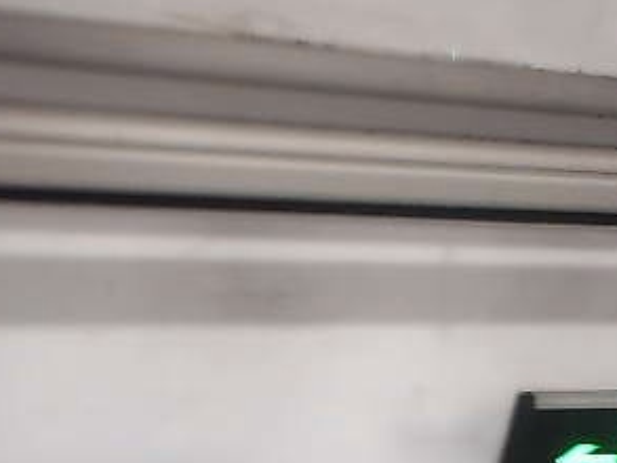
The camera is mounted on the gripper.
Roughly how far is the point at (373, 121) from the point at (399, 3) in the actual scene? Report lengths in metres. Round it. 0.05
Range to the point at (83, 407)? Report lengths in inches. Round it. 30
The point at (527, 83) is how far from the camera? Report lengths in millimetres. 451
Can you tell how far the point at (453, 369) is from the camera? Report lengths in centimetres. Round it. 88
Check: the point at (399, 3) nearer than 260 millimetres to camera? No
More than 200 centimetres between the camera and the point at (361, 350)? No
